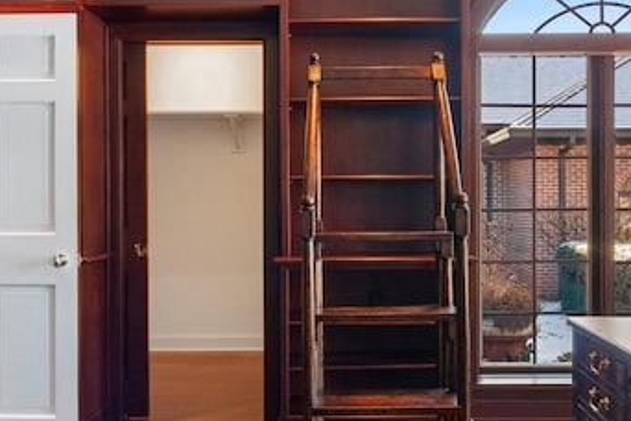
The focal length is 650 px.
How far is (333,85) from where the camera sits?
3.45 meters

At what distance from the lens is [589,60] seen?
3523 millimetres

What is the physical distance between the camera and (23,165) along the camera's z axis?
10.3 ft

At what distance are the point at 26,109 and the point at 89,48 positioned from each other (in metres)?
0.43

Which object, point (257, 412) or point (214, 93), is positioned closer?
point (257, 412)

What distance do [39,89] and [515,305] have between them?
2696 mm

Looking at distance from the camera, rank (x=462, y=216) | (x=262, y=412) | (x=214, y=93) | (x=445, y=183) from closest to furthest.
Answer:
1. (x=462, y=216)
2. (x=445, y=183)
3. (x=262, y=412)
4. (x=214, y=93)

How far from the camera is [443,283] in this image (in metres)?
2.78

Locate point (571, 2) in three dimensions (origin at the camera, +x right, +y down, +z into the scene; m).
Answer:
(1.40, -1.14, 3.50)

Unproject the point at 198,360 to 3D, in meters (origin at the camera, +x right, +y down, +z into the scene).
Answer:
(-0.85, 1.09, 4.84)

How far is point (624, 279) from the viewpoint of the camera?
11.8 ft

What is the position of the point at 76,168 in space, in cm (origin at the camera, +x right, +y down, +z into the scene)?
(-111, -19, 311)

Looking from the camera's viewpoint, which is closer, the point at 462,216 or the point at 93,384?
the point at 462,216

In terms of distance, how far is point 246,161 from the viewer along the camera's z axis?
16.7 ft

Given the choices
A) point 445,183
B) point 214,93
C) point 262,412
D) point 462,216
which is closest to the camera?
point 462,216

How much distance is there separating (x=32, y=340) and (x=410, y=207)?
76.7 inches

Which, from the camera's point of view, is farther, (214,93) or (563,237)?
(214,93)

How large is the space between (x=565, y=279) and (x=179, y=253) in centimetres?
288

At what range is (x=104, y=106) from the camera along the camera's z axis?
351cm

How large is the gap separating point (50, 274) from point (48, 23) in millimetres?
1164

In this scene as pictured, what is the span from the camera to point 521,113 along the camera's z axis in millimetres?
3576

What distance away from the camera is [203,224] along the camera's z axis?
5096 mm

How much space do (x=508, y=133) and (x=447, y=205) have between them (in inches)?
30.1
